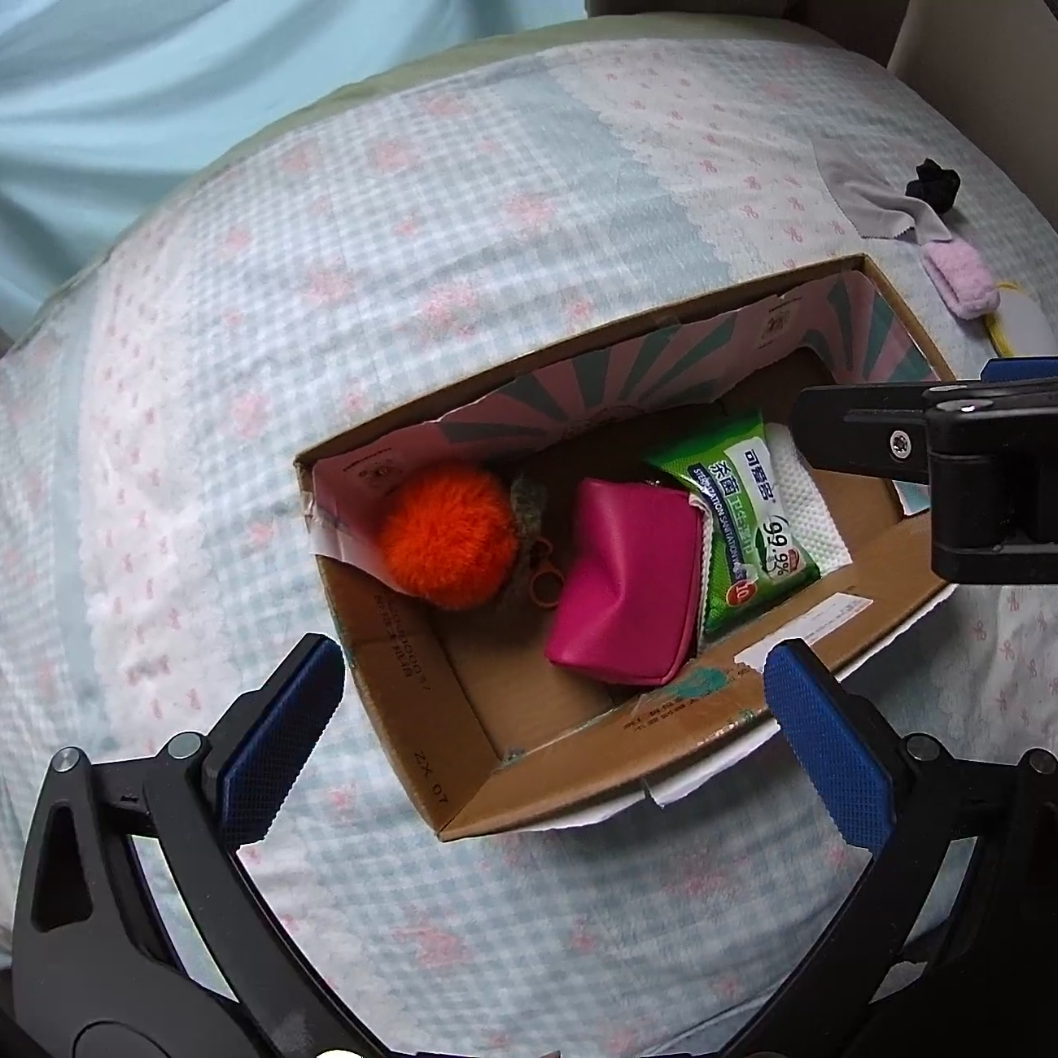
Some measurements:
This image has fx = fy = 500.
<question>So how far away from us is the orange plush persimmon in this picture? Don't use digits.</question>
<answer>Two hundred seventeen millimetres.</answer>
<question>So how far away from us is the grey cloth at pixel (879, 211) in this picture? Don't use digits.</question>
<answer>Three hundred thirty-four millimetres.</answer>
<question>So how far away from us is the cardboard box in this picture? Don't use digits.</question>
<answer>Two hundred fifty-one millimetres.</answer>
<question>Planning a pinch grasp: is the orange plush persimmon narrower than the 120 millimetres finger gap? Reply YES or NO.</question>
<answer>YES.</answer>
<question>Q: distance between the grey cloth at pixel (879, 211) and the orange plush persimmon at pixel (449, 541)? Don't use digits.</question>
<answer>Four hundred sixty millimetres.</answer>
